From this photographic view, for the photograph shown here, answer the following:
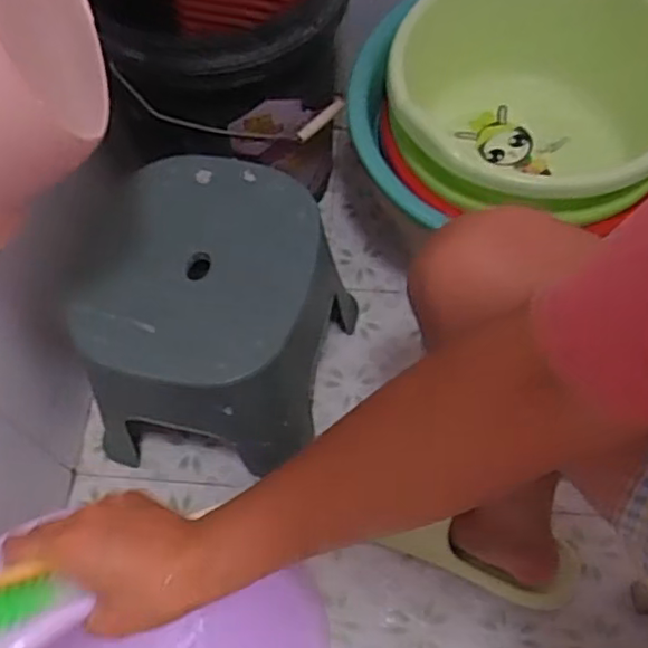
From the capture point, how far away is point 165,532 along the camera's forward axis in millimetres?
403

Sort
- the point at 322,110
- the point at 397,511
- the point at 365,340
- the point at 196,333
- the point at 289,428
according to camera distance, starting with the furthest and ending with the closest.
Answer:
the point at 365,340
the point at 322,110
the point at 289,428
the point at 196,333
the point at 397,511

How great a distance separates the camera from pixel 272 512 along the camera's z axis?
15.11 inches

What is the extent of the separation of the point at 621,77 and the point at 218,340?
0.68m

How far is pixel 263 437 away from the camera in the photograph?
78.3 cm

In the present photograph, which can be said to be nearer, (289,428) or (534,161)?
(289,428)

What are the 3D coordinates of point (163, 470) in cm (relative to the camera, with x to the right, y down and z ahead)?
(-21.2, 19.5, 93.7)

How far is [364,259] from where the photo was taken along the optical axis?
1.08 metres

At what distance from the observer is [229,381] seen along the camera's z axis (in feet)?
2.22

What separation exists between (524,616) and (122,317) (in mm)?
571

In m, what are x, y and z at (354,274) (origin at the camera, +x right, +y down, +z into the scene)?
(0.045, -0.072, 1.064)

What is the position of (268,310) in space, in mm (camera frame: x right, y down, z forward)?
(-56, -14, 722)

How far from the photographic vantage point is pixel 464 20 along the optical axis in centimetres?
93.4

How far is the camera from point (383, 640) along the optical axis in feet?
2.63

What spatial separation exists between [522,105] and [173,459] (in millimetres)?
672

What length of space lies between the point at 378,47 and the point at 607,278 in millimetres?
685

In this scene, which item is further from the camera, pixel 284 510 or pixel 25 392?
pixel 25 392

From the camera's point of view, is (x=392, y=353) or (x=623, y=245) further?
(x=392, y=353)

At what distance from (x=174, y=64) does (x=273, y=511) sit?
579 millimetres

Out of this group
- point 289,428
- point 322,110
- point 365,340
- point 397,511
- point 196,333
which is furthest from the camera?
point 365,340

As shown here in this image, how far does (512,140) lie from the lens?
1.01 meters

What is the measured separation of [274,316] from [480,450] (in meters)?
0.39

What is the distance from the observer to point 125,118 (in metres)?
0.96
